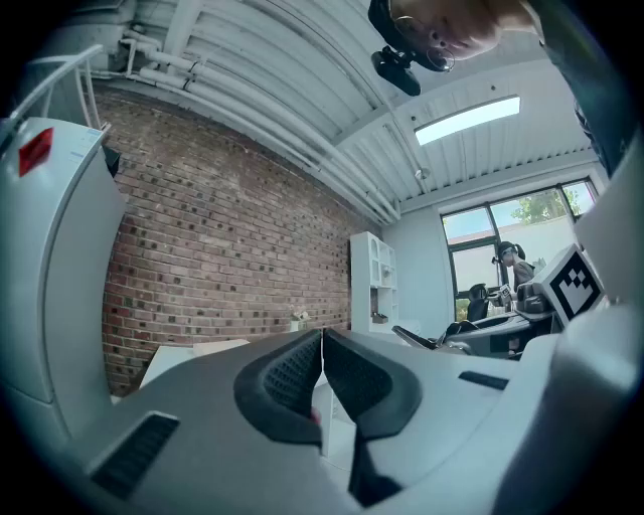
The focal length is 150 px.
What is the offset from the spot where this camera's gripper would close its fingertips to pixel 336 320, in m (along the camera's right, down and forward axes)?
(0.158, 0.701, 1.588)

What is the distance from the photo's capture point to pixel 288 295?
4.297 ft

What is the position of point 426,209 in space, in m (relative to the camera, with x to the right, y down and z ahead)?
(2.075, -0.929, 2.644)

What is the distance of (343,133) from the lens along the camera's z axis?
5.093 ft

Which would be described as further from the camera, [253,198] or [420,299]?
[420,299]

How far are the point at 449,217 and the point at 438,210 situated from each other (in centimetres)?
33.4

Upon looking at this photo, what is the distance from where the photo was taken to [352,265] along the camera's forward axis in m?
1.966

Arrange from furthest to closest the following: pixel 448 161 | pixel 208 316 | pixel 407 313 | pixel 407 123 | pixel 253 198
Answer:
pixel 407 313 → pixel 448 161 → pixel 407 123 → pixel 253 198 → pixel 208 316

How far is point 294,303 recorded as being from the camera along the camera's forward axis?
134.1cm

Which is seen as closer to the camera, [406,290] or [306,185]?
[306,185]

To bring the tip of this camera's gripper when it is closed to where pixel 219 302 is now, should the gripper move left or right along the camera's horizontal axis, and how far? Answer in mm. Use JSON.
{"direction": "left", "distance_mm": 707}

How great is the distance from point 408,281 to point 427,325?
34.04 inches

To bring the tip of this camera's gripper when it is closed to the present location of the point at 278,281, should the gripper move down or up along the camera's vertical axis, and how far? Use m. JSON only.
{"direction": "down", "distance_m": 0.162}

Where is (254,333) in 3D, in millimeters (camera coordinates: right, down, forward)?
(-516, 588, 1026)

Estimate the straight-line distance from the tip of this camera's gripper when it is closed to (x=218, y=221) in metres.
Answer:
1.202

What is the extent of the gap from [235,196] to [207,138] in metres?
0.632

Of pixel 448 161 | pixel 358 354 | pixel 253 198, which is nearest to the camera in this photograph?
pixel 358 354

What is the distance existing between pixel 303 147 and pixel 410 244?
2496 mm

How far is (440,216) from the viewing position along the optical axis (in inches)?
101.96

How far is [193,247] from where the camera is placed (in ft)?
2.743

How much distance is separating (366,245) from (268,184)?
1331mm

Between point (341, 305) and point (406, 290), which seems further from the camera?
point (406, 290)

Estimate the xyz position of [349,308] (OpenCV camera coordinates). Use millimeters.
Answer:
(356, 686, 1917)

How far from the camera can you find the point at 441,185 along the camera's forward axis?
2340 millimetres

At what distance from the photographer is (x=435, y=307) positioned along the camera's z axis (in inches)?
87.08

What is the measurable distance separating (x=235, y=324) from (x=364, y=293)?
1377mm

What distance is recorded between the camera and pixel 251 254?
1129 mm
